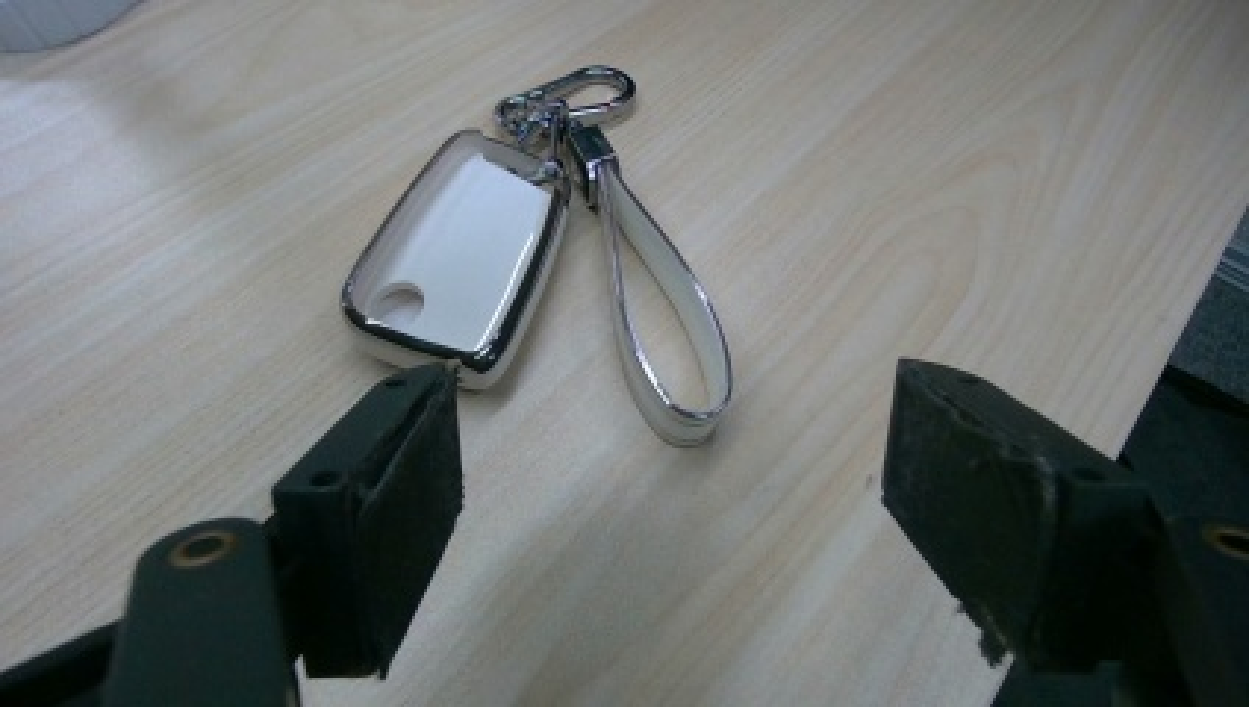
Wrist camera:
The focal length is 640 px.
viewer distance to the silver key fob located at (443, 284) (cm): 14.9
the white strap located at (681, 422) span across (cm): 2.3
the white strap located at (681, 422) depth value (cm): 13.8
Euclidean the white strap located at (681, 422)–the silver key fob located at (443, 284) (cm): 6.4
